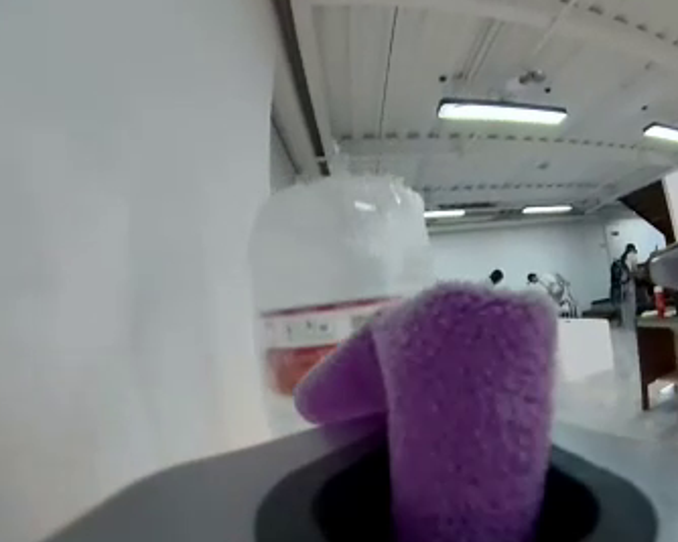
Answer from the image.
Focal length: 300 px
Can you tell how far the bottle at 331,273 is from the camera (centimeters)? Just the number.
34.5
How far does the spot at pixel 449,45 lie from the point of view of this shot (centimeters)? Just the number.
174.1
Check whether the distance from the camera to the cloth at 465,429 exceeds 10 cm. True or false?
False.
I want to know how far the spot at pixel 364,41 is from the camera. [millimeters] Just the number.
1789
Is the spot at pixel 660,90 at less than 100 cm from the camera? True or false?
False.
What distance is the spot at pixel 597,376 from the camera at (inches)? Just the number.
91.2
